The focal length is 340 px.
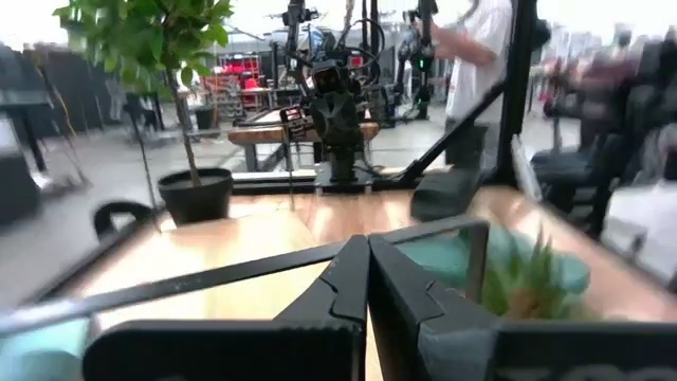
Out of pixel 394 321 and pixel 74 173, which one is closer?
pixel 394 321

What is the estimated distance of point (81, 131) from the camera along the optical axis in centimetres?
421.3

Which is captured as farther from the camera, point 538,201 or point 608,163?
point 608,163

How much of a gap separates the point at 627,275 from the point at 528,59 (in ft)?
1.484

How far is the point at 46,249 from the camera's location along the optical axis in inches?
99.97

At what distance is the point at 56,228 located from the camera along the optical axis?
2.913 meters

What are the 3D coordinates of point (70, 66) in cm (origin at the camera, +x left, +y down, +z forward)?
(313.4, -147.3, 392.4)

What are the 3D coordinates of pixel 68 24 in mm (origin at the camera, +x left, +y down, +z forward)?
(349, -216, 434)

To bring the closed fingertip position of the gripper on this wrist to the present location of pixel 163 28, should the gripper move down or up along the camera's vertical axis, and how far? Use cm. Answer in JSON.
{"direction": "up", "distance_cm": 22.7}

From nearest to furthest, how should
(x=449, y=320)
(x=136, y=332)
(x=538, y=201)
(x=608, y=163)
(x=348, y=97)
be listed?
(x=136, y=332), (x=449, y=320), (x=348, y=97), (x=538, y=201), (x=608, y=163)

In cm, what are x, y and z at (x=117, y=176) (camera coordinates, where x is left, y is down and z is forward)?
(277.8, -21.3, 423.5)

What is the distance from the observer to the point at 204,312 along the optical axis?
1.056ft

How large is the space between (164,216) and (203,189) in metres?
0.196

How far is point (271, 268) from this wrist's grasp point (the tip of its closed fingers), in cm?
4.5

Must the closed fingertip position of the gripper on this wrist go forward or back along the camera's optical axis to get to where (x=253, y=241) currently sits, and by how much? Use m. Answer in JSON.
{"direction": "forward", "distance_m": 0.343}

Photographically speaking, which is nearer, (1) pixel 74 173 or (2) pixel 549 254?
(2) pixel 549 254

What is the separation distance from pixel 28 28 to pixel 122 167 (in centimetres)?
172.5

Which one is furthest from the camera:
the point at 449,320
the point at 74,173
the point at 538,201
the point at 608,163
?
the point at 74,173

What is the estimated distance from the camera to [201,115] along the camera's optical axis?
504.9 cm

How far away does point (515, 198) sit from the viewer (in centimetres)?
69.2

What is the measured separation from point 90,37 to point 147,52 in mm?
77

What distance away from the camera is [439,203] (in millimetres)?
612

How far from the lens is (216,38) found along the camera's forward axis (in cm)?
51.4

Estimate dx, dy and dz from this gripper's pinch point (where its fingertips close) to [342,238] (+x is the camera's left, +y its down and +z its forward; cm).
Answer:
(0.8, 5.4, 44.6)

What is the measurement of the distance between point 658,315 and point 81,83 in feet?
17.453

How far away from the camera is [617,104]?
2.456ft
